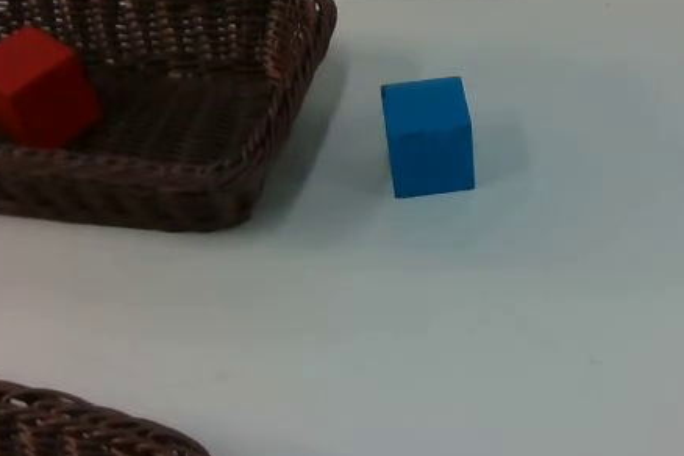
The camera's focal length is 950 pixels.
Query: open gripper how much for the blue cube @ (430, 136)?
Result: 5.1 cm
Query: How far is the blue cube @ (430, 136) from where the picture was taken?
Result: 54.9 cm
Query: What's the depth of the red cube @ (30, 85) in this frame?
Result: 56.1 cm
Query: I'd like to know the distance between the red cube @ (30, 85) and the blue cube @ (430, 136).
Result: 23.6 cm
